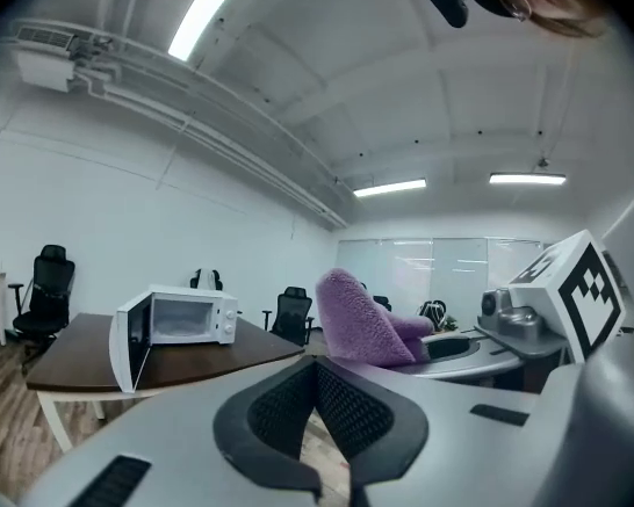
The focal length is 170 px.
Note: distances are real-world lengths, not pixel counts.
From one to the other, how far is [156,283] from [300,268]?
2.646 m

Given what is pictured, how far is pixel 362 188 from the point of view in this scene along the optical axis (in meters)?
3.012

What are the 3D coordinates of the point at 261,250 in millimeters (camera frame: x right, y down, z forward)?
(-980, -70, 3042)

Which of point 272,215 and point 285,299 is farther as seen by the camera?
point 272,215

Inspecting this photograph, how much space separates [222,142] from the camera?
1948mm

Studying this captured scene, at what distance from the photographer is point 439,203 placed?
3319mm

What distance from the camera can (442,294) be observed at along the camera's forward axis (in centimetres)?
293.6

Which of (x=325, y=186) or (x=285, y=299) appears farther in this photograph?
(x=325, y=186)

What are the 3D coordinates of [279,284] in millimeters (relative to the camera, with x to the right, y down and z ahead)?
(-732, 605, 3308)

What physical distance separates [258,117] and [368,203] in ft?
9.965

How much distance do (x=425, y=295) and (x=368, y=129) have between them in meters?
3.242

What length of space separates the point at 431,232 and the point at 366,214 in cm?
157.7

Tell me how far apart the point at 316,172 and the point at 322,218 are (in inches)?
52.82

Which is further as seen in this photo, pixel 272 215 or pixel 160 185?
pixel 272 215

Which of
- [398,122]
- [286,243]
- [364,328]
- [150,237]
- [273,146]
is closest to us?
[364,328]

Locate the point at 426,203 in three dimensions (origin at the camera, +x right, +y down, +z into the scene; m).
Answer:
(2.392, -1.130, 3.481)

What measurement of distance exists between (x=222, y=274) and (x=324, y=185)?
114.15 inches

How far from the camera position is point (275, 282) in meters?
3.244

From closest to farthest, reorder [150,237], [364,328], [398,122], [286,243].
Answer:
1. [364,328]
2. [150,237]
3. [398,122]
4. [286,243]

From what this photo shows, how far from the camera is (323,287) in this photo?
4.50 inches

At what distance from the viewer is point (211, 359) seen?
0.622 m

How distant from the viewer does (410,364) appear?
92mm

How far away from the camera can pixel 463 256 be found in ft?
9.363
